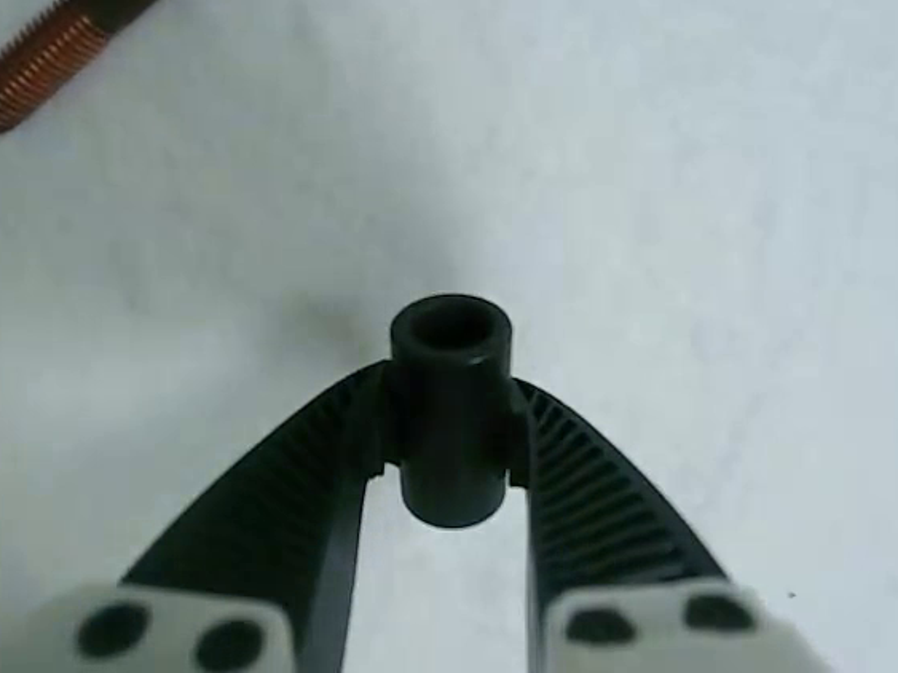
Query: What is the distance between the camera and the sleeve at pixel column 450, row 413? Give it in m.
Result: Roughly 0.117m
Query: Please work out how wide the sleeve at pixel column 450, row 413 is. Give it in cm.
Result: Roughly 2.2cm
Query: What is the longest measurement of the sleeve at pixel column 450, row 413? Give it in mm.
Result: Roughly 42mm
